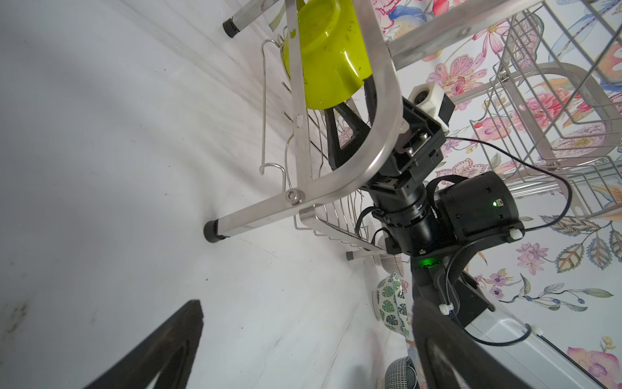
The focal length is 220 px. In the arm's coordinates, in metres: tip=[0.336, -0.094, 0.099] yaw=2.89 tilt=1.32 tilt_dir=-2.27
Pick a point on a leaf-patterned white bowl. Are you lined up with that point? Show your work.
Leaf-patterned white bowl: at (392, 303)
Going straight down, the gripper lands at: (175, 326)
Gap right in the picture ≈ 0.419 m
Gap up in the picture ≈ 0.057 m
Picture right, in the arm's axes = (cos(yaw), sin(yaw)) = (cos(2.89), sin(2.89)) = (-0.969, 0.249)
Picture up, in the arm's axes = (-sin(yaw), cos(yaw)) = (-0.249, -0.969)
Move = gap right * picture right + gap up * picture up = 0.419 * (-0.969, 0.249) + 0.057 * (-0.249, -0.969) = (-0.420, 0.049) m
Goal = tip + move = (0.336, -0.094) + (-0.420, 0.049) = (-0.084, -0.045) m
Distance to move = sqrt((-0.420)^2 + 0.049^2) = 0.423 m
Lined up (within 0.02 m)? 0.423 >= 0.02, so no
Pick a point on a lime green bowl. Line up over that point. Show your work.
Lime green bowl: at (329, 57)
Going straight down, the gripper lands at: (175, 326)
Gap right in the picture ≈ 0.009 m
Gap up in the picture ≈ 0.197 m
Picture right, in the arm's axes = (cos(yaw), sin(yaw)) = (cos(2.89), sin(2.89)) = (-0.969, 0.249)
Picture up, in the arm's axes = (-sin(yaw), cos(yaw)) = (-0.249, -0.969)
Move = gap right * picture right + gap up * picture up = 0.009 * (-0.969, 0.249) + 0.197 * (-0.249, -0.969) = (-0.058, -0.189) m
Goal = tip + move = (0.336, -0.094) + (-0.058, -0.189) = (0.278, -0.283) m
Distance to move = sqrt((-0.058)^2 + (-0.189)^2) = 0.198 m
Already lined up (within 0.02 m)? 0.198 >= 0.02, so no
